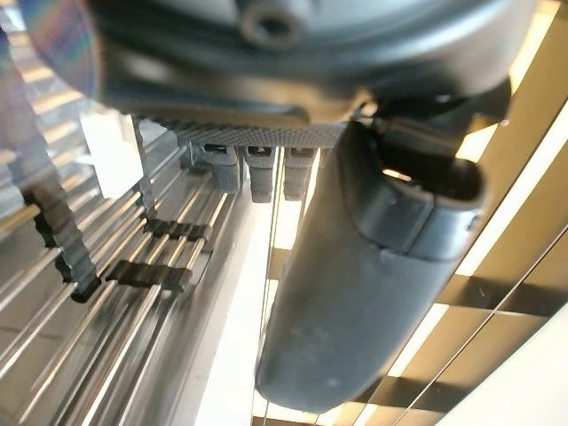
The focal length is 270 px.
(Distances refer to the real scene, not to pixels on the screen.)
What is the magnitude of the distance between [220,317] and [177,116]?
20.1 centimetres

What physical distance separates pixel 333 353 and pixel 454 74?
0.055 metres

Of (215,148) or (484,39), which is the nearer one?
(484,39)

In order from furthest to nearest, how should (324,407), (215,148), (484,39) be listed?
(215,148) > (324,407) > (484,39)

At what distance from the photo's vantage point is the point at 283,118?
0.060 metres

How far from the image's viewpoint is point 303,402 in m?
0.061

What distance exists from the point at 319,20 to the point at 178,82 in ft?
0.087

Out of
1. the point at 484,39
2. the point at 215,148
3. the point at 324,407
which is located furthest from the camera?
the point at 215,148

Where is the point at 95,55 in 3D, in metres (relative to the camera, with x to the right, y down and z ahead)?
(-0.034, -0.029, 0.046)

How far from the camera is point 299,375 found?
59 mm

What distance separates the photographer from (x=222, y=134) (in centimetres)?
9.0

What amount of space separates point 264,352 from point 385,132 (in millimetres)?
55

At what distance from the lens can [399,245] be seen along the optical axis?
0.045 meters

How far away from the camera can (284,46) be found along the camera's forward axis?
4.2cm

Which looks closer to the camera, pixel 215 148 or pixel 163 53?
pixel 163 53

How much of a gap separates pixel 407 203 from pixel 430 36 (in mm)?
24

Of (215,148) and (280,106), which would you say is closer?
(280,106)

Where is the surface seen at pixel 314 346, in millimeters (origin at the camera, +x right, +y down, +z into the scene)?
(4, 24, 55)

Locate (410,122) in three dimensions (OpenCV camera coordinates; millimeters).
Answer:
(22, -20, 51)

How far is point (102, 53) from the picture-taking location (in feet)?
0.148

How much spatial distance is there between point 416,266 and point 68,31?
70mm

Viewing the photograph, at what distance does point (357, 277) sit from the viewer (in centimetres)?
4.8

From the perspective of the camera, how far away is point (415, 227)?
44 mm
